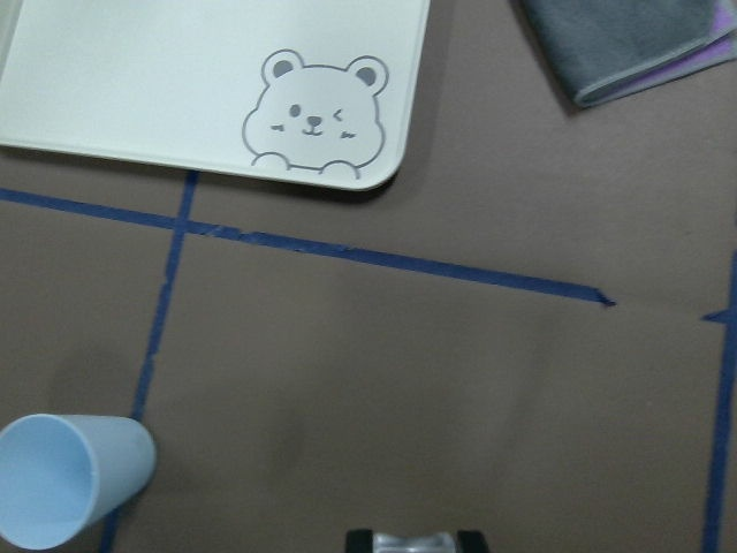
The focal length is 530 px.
hey which is further back, point (149, 474) or point (161, 95)
Tell me briefly. That's point (161, 95).
What's the camera's distance to point (17, 302)? Round it. Tell me briefly. Depth: 43 centimetres.
How far away from the viewer does point (440, 128) sit? Round it. Tell me briefly. It's 40 centimetres away.
What's the range from the camera to point (677, 296)? Round it. Tell me briefly. Estimated at 35 centimetres.
Quick one: depth of point (179, 537)? Round it. Tell me briefly. 38 centimetres or so.
Please tell me the depth of point (173, 479) as seen from the camera. Round it. Tell me briefly. Roughly 39 centimetres.
Between point (17, 302) and point (677, 296), how far is it? Round it. Tell me briefly. Around 50 centimetres.
Point (149, 474) and point (440, 128): distance? Round it. Tell me briefly. ~33 centimetres
